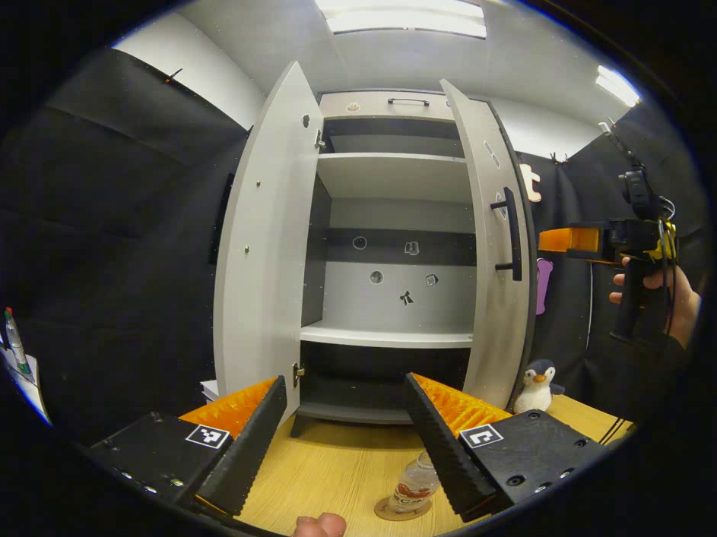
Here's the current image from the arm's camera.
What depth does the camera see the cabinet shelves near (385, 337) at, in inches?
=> 18.1 in
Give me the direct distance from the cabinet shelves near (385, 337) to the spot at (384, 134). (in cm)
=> 59.2 cm
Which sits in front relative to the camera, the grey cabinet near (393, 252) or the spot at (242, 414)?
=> the spot at (242, 414)
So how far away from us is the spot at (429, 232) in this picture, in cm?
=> 70.2 cm
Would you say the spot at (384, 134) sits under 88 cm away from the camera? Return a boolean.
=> true
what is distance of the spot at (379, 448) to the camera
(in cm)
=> 42.1 cm
